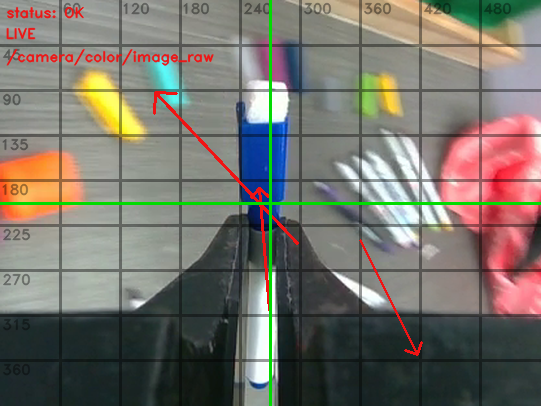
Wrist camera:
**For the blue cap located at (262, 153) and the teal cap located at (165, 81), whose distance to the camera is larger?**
Farther: the teal cap

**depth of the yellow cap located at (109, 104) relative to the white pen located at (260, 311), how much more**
Roughly 12.3 cm farther from the camera.

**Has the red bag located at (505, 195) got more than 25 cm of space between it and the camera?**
Yes.

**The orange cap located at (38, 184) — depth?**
The depth is 22.7 cm.

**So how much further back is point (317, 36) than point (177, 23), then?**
Roughly 11.6 cm farther from the camera.

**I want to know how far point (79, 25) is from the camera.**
Close to 26.4 cm.

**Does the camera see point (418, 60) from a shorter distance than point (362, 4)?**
No.

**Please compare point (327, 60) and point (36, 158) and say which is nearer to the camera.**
point (36, 158)

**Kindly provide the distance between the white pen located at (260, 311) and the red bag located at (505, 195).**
Roughly 54.4 cm.

